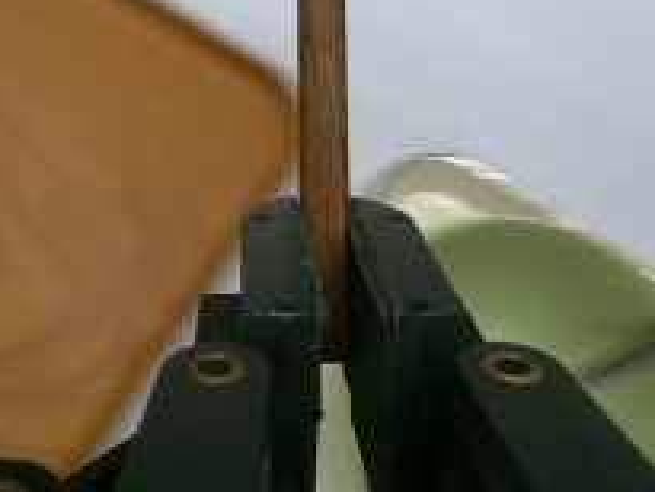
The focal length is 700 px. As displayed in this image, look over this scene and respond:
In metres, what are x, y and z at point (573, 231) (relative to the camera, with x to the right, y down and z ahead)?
(0.073, -0.005, 0.214)

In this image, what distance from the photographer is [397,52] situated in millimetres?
307

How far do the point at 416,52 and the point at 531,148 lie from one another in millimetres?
65

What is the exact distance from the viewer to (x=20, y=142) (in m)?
0.26

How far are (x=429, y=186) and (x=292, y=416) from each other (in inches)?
8.11

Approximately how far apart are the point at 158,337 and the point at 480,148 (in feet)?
0.51

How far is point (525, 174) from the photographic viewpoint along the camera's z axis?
29.7 centimetres

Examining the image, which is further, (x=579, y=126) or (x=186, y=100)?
(x=579, y=126)

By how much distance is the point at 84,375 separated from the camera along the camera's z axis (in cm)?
23.2

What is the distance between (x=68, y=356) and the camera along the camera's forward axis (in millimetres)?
233

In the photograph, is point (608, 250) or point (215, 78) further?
point (215, 78)

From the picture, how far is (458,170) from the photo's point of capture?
272 mm

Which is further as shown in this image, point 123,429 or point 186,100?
point 186,100

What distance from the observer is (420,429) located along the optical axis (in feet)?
0.27

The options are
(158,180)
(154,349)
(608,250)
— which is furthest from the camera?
(158,180)

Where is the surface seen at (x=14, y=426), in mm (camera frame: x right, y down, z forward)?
(-103, 60, 222)

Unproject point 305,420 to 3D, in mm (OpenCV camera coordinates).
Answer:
(-3, 20, 80)

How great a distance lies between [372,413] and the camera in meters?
0.09

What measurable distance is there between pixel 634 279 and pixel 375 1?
6.71 inches

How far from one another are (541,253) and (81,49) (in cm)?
19.4

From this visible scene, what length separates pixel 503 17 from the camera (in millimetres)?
325

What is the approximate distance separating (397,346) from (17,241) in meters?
0.20

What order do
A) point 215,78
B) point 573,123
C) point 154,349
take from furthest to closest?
point 573,123 → point 215,78 → point 154,349
